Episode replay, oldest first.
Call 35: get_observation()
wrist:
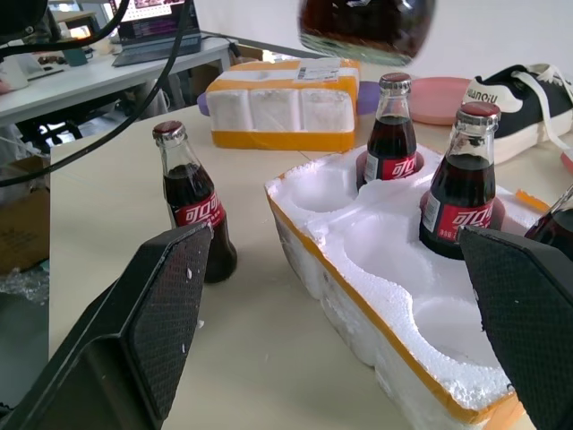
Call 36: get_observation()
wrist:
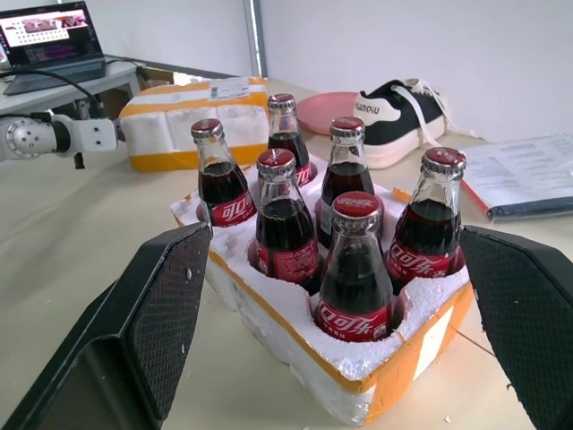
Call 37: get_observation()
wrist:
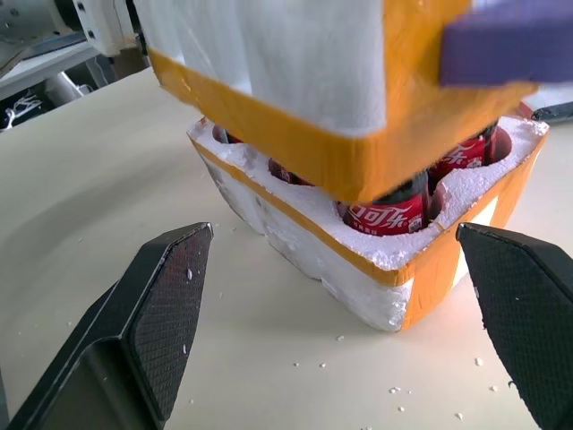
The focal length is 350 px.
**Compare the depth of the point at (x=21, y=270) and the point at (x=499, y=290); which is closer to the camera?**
point at (x=499, y=290)

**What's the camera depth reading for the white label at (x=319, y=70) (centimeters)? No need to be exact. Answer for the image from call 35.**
60

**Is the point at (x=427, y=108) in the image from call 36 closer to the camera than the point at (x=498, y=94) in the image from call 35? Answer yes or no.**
No

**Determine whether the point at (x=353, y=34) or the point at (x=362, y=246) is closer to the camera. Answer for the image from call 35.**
point at (x=353, y=34)

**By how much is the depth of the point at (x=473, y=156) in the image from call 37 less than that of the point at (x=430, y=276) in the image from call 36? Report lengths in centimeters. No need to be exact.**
3

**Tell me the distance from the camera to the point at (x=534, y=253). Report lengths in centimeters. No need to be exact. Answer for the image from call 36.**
7

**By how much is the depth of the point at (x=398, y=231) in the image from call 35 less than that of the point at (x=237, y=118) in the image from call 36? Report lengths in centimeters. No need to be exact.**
26

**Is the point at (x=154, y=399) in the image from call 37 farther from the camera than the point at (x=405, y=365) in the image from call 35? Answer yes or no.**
No

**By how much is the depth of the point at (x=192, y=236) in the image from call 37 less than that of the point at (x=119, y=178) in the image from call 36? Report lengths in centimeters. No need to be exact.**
53

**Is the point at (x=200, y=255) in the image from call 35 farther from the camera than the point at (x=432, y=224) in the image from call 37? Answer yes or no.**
No

